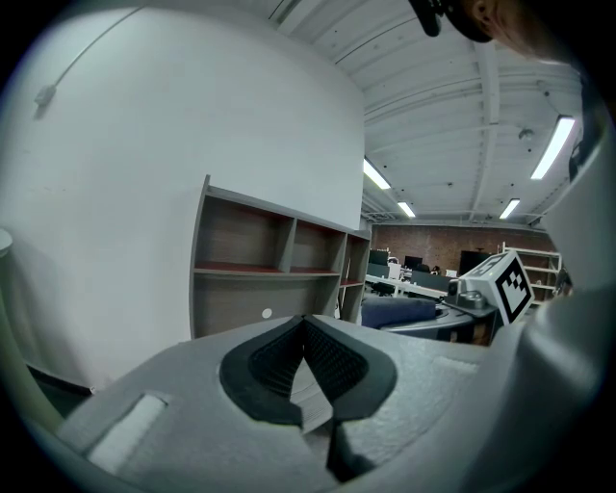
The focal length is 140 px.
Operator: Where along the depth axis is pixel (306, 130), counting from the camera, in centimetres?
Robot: 70.0
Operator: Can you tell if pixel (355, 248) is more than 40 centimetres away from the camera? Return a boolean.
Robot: True
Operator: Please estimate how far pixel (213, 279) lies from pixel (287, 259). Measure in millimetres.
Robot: 291
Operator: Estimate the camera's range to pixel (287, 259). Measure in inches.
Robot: 21.1
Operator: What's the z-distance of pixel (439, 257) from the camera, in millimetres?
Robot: 4229
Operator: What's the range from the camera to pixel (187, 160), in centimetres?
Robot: 39.2
